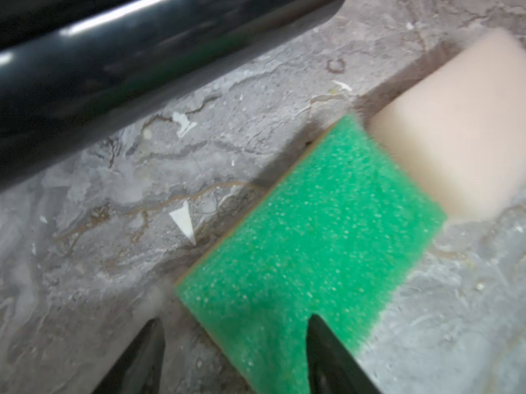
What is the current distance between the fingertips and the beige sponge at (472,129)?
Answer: The fingertips are 15 cm from the beige sponge at (472,129).
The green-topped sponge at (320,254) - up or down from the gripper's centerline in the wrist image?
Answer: That's a move up.
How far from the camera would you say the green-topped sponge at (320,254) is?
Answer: 11 cm from the camera.
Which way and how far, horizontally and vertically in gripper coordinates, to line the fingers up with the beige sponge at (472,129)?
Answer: In the gripper's own frame, pointing the fingers straight at the beige sponge at (472,129) calls for a shift of 13 cm right and 5 cm up.
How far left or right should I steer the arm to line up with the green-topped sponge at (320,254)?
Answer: That's 4 cm right.
